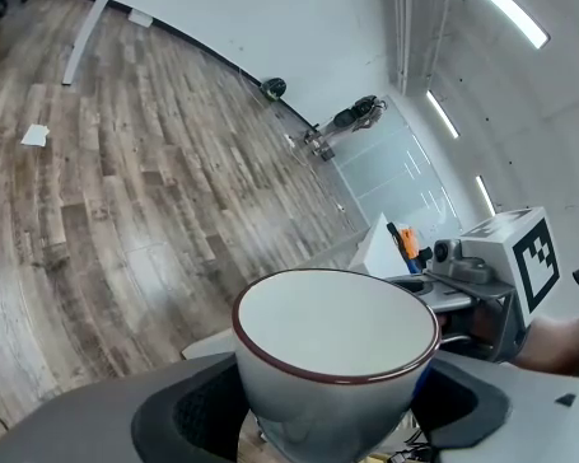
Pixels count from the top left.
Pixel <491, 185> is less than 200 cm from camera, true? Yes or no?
no

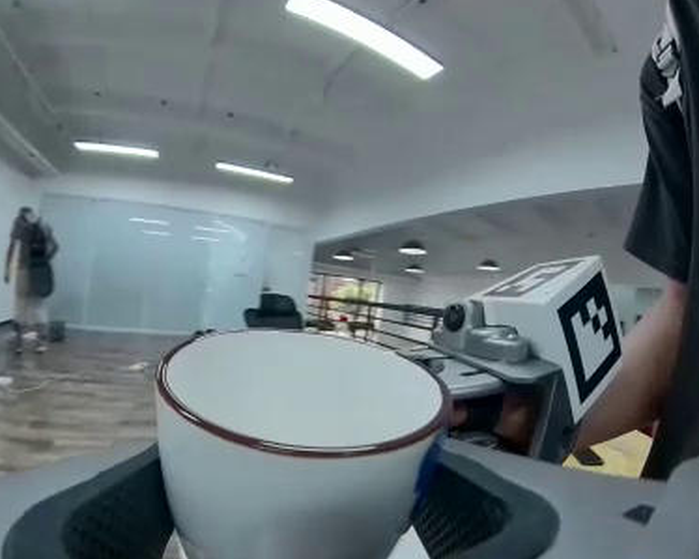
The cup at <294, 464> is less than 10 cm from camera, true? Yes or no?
yes

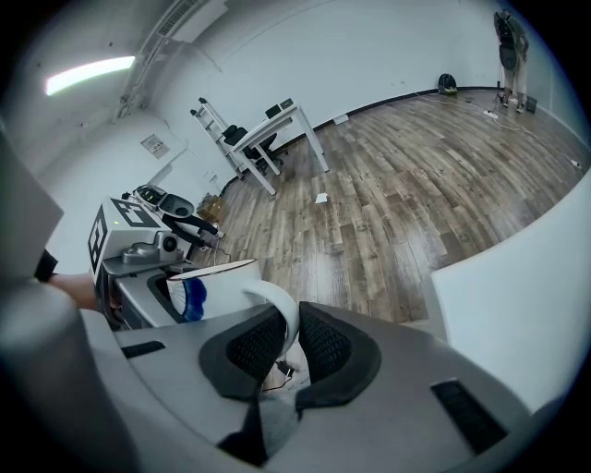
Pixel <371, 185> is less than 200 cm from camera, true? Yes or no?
yes

